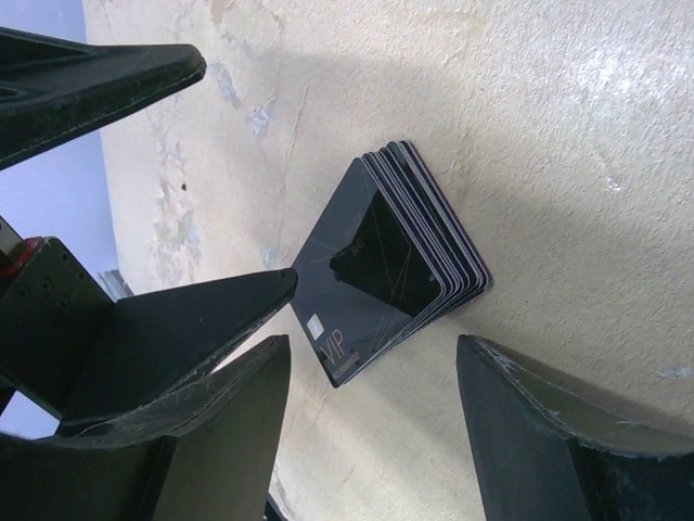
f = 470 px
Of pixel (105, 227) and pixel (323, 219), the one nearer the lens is pixel (323, 219).
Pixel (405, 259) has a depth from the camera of 0.148 m.
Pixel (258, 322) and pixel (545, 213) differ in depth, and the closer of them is pixel (545, 213).
